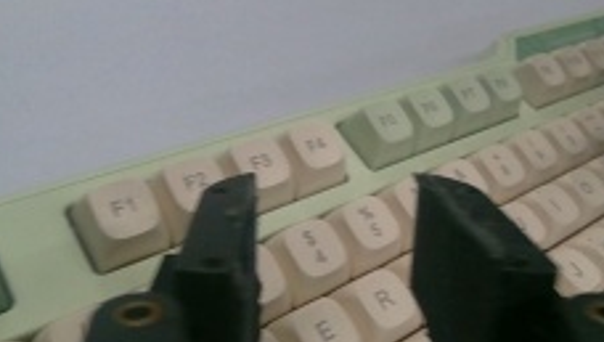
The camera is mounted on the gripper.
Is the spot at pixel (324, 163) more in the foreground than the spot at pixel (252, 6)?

Yes.

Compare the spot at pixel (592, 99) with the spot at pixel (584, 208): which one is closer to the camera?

The spot at pixel (584, 208).

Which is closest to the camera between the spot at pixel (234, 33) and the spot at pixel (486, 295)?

The spot at pixel (486, 295).

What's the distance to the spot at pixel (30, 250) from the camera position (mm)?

~124mm.

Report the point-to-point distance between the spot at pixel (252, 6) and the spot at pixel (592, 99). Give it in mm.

~150mm.

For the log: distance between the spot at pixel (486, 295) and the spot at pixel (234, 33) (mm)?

~199mm.

